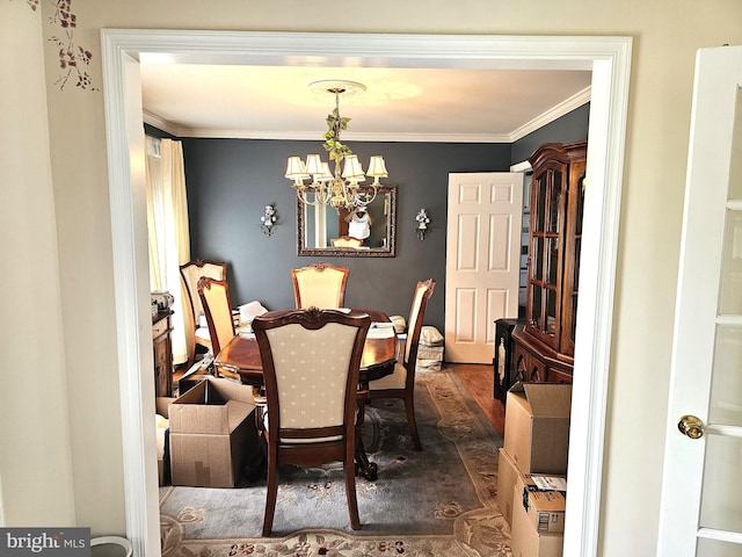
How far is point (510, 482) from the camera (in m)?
2.37
